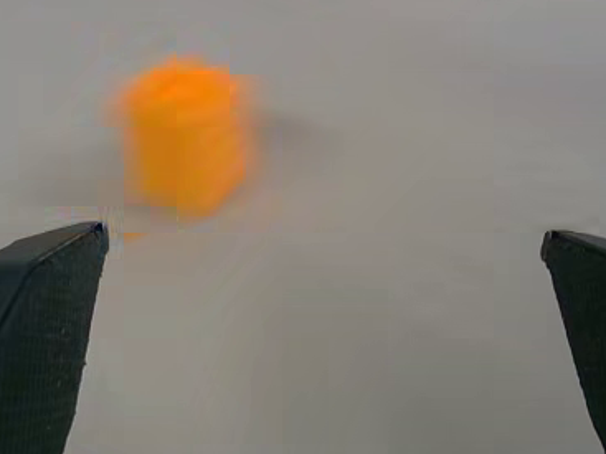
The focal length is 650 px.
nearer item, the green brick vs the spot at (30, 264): No green brick in this image.
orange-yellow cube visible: Y.
